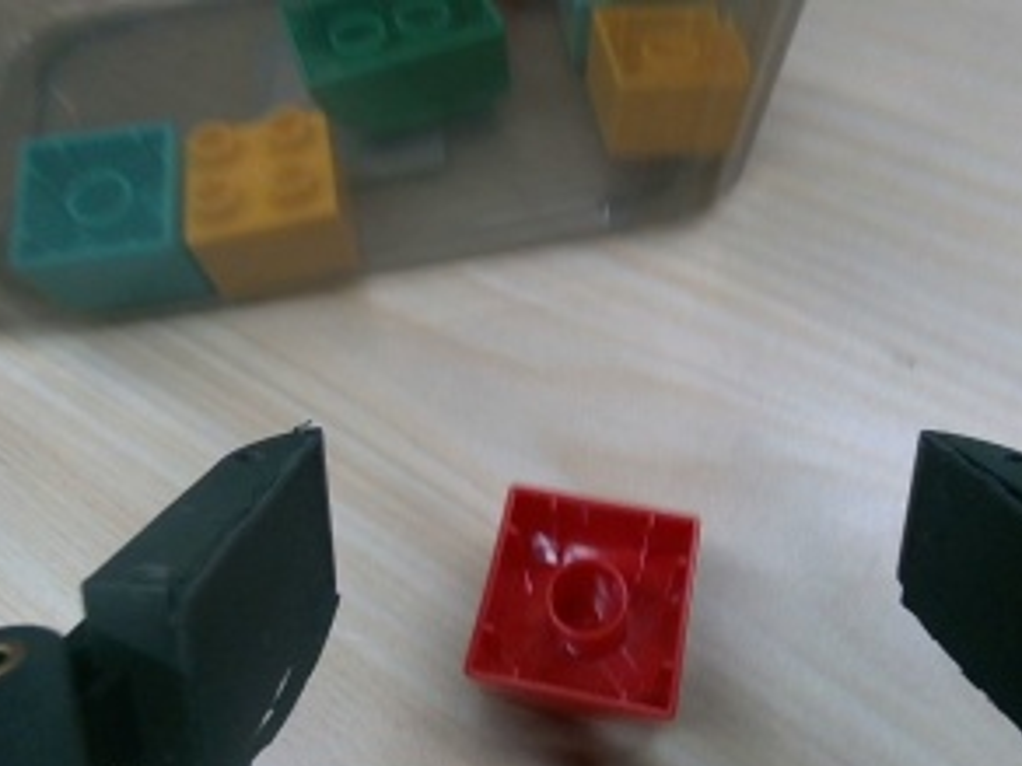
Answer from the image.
narrower than 2 centimeters, the teal brick at (96, 246)?

No

Can you tell me which is farther away, the red block at (582, 620) or the teal brick at (96, 246)?

teal brick

